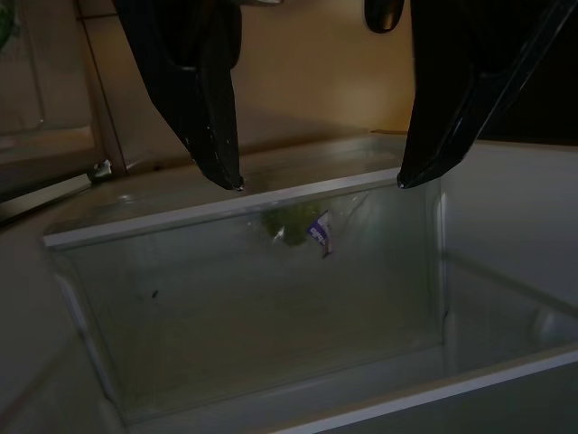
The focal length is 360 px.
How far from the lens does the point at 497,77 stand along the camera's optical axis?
2.57 inches

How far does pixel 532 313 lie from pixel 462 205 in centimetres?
13.2

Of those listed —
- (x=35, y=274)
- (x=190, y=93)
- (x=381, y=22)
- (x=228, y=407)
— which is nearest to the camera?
(x=190, y=93)

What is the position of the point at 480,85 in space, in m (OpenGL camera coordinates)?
(0.036, 0.026, -0.067)

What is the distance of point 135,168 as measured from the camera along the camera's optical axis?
0.66 m

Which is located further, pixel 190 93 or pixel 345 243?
pixel 345 243

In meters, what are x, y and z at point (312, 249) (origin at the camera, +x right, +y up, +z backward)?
(0.040, -0.042, -0.589)

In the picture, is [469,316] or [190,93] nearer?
[190,93]

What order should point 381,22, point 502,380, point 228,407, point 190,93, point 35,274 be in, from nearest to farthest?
point 190,93, point 502,380, point 35,274, point 228,407, point 381,22

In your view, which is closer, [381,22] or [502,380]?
[502,380]

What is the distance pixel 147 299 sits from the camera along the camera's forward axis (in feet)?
1.95

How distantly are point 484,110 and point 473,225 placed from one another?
0.36 meters

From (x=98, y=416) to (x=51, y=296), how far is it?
15.2 centimetres

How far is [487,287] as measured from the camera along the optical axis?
0.39 meters

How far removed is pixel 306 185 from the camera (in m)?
0.40

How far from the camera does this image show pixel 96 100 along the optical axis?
62.7 centimetres

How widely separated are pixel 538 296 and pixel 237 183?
338 millimetres

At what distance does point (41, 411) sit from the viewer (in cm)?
30.2

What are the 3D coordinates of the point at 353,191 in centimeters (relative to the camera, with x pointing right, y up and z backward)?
(7.5, 3.8, -41.5)

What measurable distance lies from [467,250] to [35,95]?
0.52 metres

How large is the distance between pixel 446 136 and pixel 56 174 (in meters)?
0.46

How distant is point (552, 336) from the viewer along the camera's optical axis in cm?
31.5

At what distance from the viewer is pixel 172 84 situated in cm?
6.7
